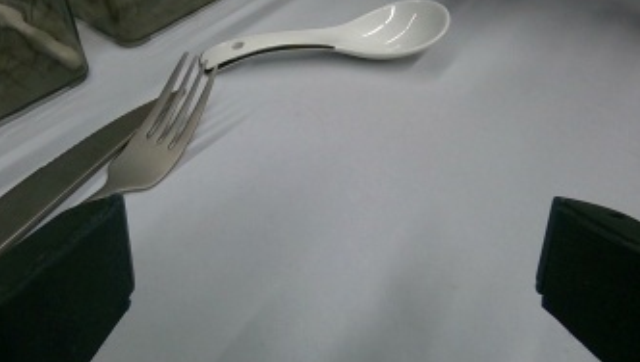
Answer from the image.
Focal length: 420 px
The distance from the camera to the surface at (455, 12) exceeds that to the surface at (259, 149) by 101 mm.
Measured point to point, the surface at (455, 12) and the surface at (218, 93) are 177 mm apart.
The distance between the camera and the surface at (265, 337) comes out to 135 mm.
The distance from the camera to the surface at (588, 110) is 236 mm.
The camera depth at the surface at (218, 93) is 203 mm.
